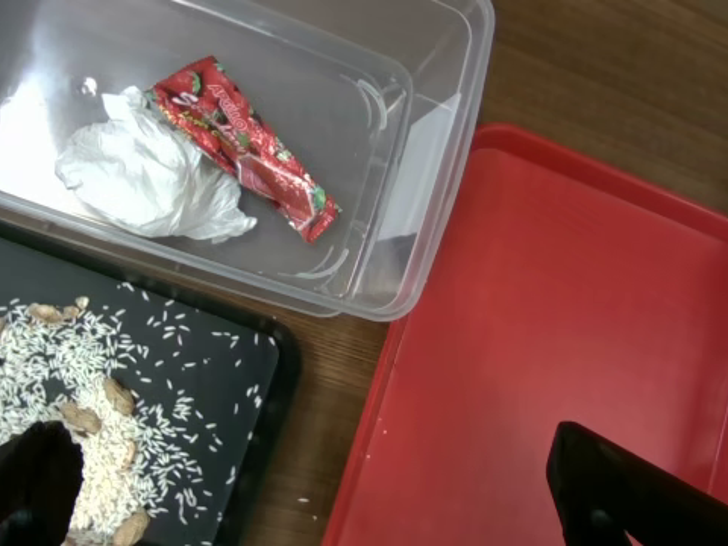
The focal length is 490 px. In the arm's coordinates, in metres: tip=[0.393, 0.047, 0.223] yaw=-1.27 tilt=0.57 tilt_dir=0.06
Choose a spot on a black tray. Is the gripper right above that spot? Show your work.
Black tray: at (210, 364)
Going straight down, the gripper lands at: (258, 358)
Error right in the picture ≈ -0.032 m
Error up in the picture ≈ -0.004 m
Picture right, in the arm's axes = (cos(yaw), sin(yaw)) = (cos(-1.27), sin(-1.27)) = (0.296, -0.955)
Picture up, in the arm's axes = (-sin(yaw), cos(yaw)) = (0.955, 0.296)
Move = error right × picture right + error up × picture up = -0.032 × (0.296, -0.955) + (-0.004) × (0.955, 0.296) = (-0.013, 0.029) m
Goal = tip + move = (0.393, 0.047) + (-0.013, 0.029) = (0.380, 0.076) m
Distance to move = √((-0.013)² + 0.029²) = 0.032 m
Lined up (within 0.02 m)? 0.032 ≥ 0.02, so no
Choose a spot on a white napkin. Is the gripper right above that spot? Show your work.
White napkin: at (149, 182)
Going straight down, the gripper lands at: (258, 358)
Error right in the picture ≈ -0.066 m
Error up in the picture ≈ 0.102 m
Picture right, in the arm's axes = (cos(yaw), sin(yaw)) = (cos(-1.27), sin(-1.27)) = (0.296, -0.955)
Picture up, in the arm's axes = (-sin(yaw), cos(yaw)) = (0.955, 0.296)
Move = error right × picture right + error up × picture up = -0.066 × (0.296, -0.955) + 0.102 × (0.955, 0.296) = (0.078, 0.093) m
Goal = tip + move = (0.393, 0.047) + (0.078, 0.093) = (0.471, 0.140) m
Distance to move = √(0.078² + 0.093²) = 0.121 m
Lined up (within 0.02 m)? 0.121 ≥ 0.02, so no
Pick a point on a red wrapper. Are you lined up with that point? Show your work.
Red wrapper: at (246, 144)
Going straight down, the gripper lands at: (258, 358)
Error right in the picture ≈ -0.012 m
Error up in the picture ≈ 0.138 m
Picture right, in the arm's axes = (cos(yaw), sin(yaw)) = (cos(-1.27), sin(-1.27)) = (0.296, -0.955)
Picture up, in the arm's axes = (-sin(yaw), cos(yaw)) = (0.955, 0.296)
Move = error right × picture right + error up × picture up = -0.012 × (0.296, -0.955) + 0.138 × (0.955, 0.296) = (0.128, 0.052) m
Goal = tip + move = (0.393, 0.047) + (0.128, 0.052) = (0.521, 0.099) m
Distance to move = √(0.128² + 0.052²) = 0.138 m
Lined up (within 0.02 m)? 0.138 ≥ 0.02, so no
